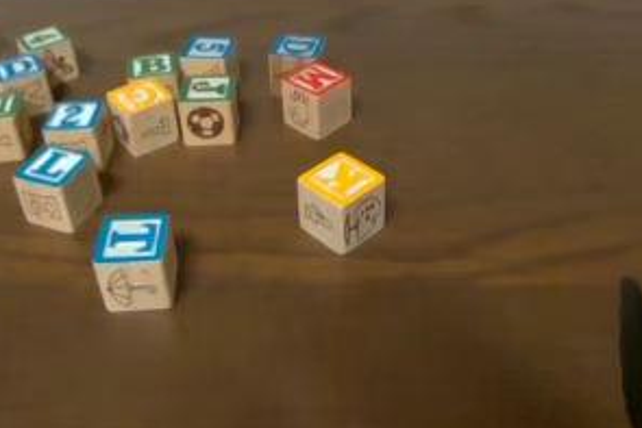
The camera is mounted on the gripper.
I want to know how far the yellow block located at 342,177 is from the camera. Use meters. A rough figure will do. 0.33 meters
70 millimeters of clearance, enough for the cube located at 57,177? yes
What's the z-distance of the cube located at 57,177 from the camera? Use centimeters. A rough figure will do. 35 centimeters
